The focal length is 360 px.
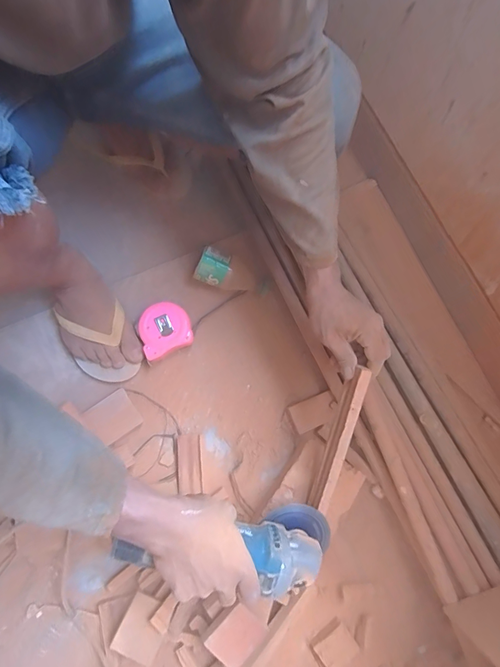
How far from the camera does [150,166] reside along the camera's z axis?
0.65 m

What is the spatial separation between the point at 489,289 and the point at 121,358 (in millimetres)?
577

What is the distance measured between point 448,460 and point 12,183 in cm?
64.1

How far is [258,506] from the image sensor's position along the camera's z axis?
1.818ft

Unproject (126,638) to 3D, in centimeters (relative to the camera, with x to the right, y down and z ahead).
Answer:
(-16.6, 40.9, 46.3)

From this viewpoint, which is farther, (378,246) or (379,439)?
(378,246)

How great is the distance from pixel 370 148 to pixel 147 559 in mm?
721

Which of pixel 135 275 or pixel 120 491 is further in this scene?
pixel 135 275

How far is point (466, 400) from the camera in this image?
60.6 centimetres

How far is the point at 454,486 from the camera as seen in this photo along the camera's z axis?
55.4cm

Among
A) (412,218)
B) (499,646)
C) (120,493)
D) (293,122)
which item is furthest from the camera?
(412,218)

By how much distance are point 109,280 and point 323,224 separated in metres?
0.39

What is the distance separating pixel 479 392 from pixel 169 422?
0.52m

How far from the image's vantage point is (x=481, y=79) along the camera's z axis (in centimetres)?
45.2

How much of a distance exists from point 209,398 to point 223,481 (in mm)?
132

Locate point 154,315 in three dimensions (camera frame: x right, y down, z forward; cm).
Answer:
(-15.4, -2.8, 57.8)

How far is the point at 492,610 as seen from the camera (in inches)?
18.32

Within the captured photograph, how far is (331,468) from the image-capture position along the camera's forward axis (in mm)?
462

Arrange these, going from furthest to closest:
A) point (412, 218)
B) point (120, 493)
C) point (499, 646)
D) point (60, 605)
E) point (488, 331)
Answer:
point (412, 218) → point (488, 331) → point (60, 605) → point (499, 646) → point (120, 493)

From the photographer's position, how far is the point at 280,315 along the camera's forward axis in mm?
622

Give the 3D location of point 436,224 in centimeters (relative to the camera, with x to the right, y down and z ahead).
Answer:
(30.0, -17.5, 60.6)

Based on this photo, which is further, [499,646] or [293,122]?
[499,646]

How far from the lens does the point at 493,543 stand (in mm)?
537
